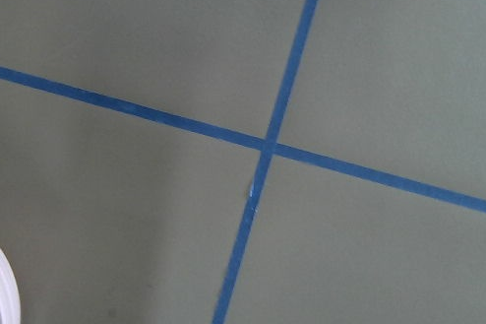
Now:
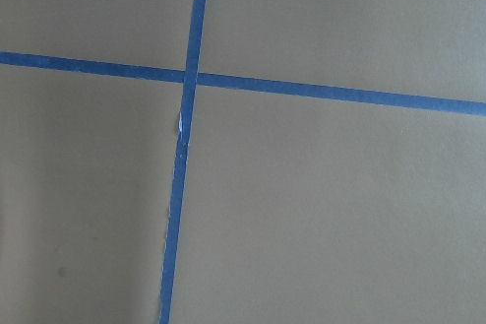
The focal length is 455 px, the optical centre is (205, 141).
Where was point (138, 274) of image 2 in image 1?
out of view
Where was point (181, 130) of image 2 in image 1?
[251, 195]
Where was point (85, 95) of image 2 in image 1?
[164, 146]
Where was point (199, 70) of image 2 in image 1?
[278, 141]
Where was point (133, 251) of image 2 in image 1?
[185, 304]
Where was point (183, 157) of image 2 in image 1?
[248, 221]
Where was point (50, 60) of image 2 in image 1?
[136, 107]
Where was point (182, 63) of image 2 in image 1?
[263, 132]
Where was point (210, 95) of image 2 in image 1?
[284, 166]
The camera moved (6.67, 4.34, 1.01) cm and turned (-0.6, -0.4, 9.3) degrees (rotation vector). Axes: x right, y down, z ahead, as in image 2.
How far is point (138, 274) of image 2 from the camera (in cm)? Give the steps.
Match in image 1: out of view, so can't triangulate
Depth by eye: about 37.1 cm
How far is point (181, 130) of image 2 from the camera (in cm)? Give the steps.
Match in image 1: (251, 195)
Lens distortion: small
Without the rotation = (251, 195) rotated by (0.6, 0.4, -9.3) degrees = (262, 182)
Disparity in x = 262 - 181 = 81 px
Pixels from centre = 262 - 205 = 57 px
Depth = (focal length * move right - pixels from centre * move ahead) / disparity = (455 * 6.67 - 57 * 1.01) / 81 = (3034.85 - 57.57) / 81 = 2977.28 / 81 = 36.8 cm
